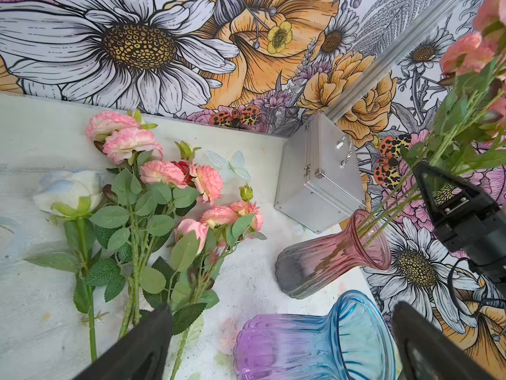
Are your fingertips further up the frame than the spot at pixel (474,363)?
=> yes
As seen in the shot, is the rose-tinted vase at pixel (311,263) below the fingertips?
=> no
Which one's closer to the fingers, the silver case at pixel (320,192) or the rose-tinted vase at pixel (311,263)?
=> the rose-tinted vase
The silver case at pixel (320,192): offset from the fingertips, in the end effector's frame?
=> right by 7.9 cm, down by 15.0 cm, forward by 39.5 cm
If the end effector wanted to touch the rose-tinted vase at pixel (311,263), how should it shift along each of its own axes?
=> right by 4.9 cm, down by 22.3 cm, forward by 26.1 cm
